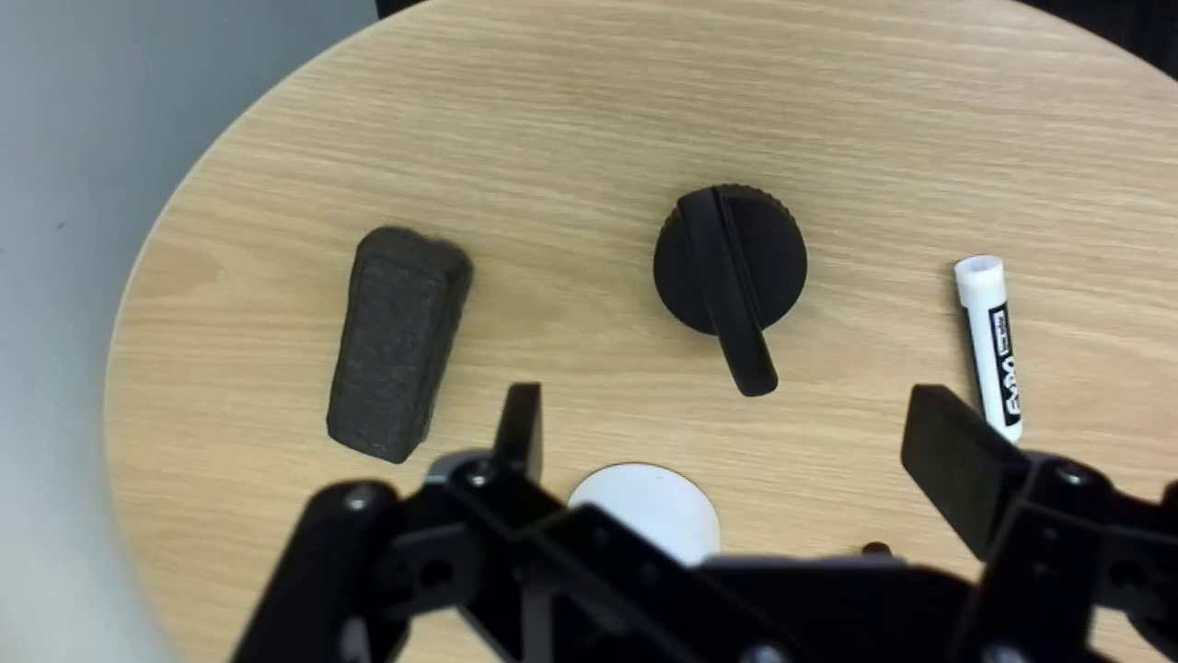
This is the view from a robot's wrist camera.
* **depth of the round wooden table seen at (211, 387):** 39.9 cm
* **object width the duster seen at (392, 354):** 5.4 cm
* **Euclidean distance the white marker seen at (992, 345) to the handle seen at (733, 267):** 13.5 cm
